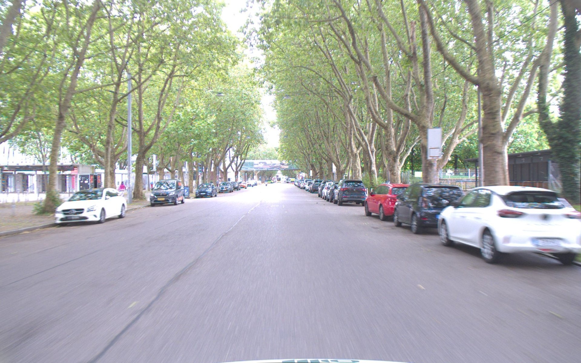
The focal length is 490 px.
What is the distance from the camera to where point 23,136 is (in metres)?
39.4

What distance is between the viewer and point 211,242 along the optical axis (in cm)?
1249

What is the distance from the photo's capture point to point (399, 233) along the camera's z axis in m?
14.5

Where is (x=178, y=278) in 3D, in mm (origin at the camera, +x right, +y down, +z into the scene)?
(-1858, 1517, 7808)

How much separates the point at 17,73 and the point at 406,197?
93.5 ft

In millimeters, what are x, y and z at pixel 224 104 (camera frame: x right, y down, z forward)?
(-8046, -8123, 55938)

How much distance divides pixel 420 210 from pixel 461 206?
3.39m

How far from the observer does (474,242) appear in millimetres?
10315

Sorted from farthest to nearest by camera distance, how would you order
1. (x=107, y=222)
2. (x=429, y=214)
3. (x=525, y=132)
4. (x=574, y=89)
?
(x=525, y=132), (x=574, y=89), (x=107, y=222), (x=429, y=214)

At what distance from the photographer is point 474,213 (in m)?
10.3

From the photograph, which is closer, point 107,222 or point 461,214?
point 461,214

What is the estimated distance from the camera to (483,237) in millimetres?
9930

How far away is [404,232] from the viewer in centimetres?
1489

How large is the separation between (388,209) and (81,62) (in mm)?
17167

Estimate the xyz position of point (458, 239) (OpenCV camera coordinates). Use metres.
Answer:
(3.78, 1.34, 11.32)

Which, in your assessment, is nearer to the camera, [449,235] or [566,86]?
[449,235]

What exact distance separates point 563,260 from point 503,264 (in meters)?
1.53

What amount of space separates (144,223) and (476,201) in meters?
13.4

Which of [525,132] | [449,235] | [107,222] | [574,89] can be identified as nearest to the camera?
[449,235]

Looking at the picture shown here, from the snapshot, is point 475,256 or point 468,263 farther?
point 475,256

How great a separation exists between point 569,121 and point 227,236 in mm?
18830

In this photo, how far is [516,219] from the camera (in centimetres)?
901

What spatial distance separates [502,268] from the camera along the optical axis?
8714mm
